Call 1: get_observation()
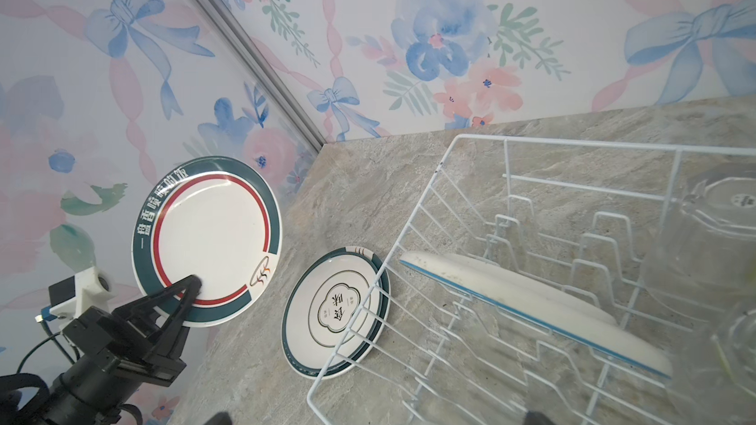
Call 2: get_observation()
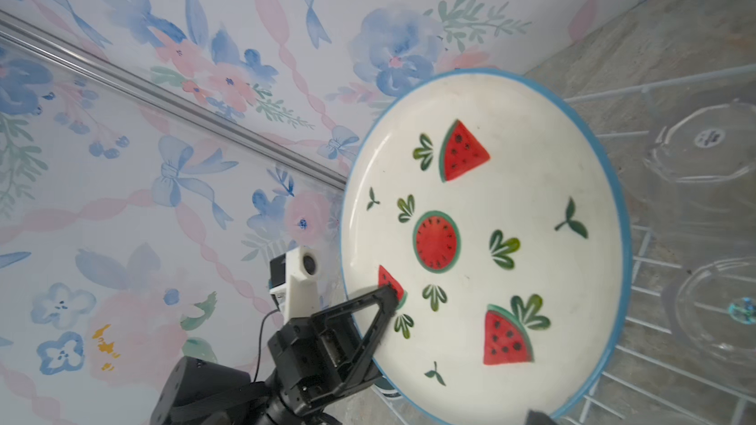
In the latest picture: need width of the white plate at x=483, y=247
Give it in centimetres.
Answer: 15.5 cm
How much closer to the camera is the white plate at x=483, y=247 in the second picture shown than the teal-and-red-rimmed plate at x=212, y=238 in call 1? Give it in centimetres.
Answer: 19.1 cm
